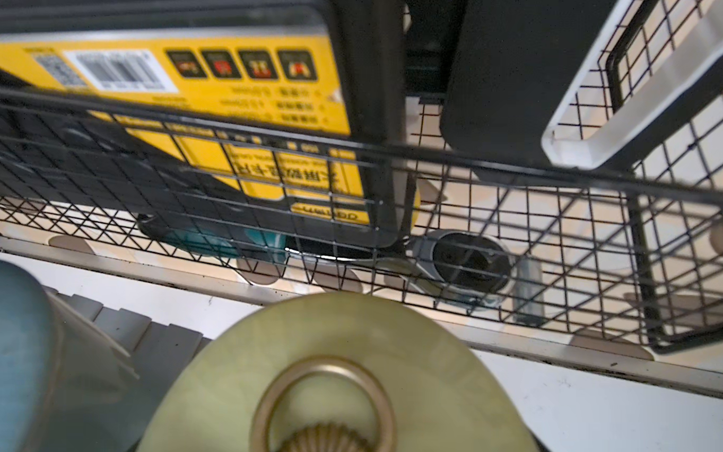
> how far is it the spot at [224, 447] to the spot at [45, 256]
Use millimeters.
679 millimeters
> From where the camera stands, is the spot at [224, 447] or the spot at [45, 256] closer?
the spot at [224, 447]
> When you look at this photo, can you tell me which of the two, the spot at [104, 384] or the spot at [183, 322], is positioned farther away from the camera that took it?
the spot at [183, 322]
> How far back from the lens is the spot at [136, 310] (millimeters)?
483 millimeters
> What distance separates the spot at [680, 379] from the camera (millimeters)?
445 millimeters
> What's the distance from my viewpoint to the spot at [271, 248] (millimeters)?
137 millimeters
> Distance between the spot at [183, 322] and the spot at [104, 384] please
Use millimeters.
425 millimeters
